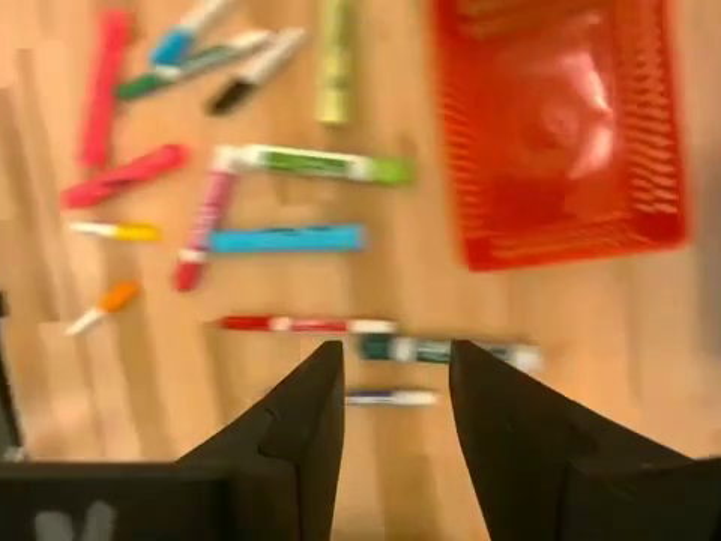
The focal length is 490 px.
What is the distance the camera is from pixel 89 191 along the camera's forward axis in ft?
1.264

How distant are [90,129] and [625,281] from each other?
15.90 inches

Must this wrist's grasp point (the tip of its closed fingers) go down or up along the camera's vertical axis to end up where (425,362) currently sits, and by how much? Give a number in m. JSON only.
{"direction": "down", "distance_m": 0.045}

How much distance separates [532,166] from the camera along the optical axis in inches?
11.98

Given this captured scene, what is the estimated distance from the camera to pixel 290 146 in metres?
0.347

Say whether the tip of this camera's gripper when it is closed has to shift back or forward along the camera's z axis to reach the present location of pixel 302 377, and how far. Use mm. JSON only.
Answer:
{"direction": "back", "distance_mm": 25}

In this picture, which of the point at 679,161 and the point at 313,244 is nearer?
the point at 679,161

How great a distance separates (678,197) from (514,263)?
84 mm

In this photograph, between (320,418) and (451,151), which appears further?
(451,151)

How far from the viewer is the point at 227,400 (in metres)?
0.384

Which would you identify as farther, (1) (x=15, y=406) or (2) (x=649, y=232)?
(1) (x=15, y=406)

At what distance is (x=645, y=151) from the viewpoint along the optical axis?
0.887 feet

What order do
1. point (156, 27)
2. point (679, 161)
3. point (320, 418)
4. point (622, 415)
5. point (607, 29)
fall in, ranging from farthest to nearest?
point (156, 27) → point (622, 415) → point (607, 29) → point (679, 161) → point (320, 418)

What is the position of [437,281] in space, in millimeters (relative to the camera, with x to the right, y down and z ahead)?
(51, 8, 329)

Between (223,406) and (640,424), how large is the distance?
0.972 ft

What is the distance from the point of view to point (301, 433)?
65 mm

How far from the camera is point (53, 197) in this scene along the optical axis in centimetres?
41.2

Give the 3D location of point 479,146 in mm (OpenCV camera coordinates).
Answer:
(75, -78, 311)

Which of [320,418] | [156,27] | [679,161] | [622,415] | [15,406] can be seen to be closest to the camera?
[320,418]

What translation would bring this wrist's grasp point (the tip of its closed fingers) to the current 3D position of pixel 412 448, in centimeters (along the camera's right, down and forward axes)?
(2.8, 10.7, 23.7)

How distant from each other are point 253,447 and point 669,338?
314mm

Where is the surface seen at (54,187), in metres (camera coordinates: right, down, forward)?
(-0.263, -0.072, 0.410)

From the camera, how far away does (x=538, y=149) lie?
0.302 metres

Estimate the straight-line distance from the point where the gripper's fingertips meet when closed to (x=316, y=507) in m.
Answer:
0.044

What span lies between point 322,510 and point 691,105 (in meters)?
0.310

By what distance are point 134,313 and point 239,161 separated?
6.38 inches

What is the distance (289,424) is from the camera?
0.067 metres
